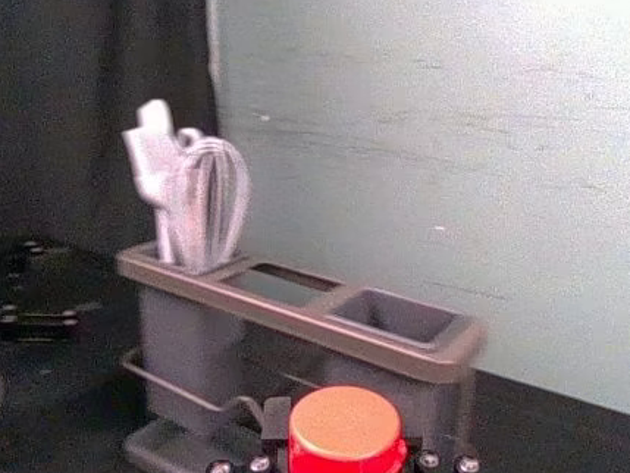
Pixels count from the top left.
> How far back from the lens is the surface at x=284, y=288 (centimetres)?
38.2
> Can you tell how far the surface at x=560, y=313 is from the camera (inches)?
32.4
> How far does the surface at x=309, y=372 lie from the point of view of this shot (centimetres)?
56.1
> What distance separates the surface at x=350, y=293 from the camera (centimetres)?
33.7
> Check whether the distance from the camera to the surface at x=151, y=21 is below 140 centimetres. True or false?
True
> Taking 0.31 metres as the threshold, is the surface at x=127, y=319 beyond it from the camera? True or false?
True
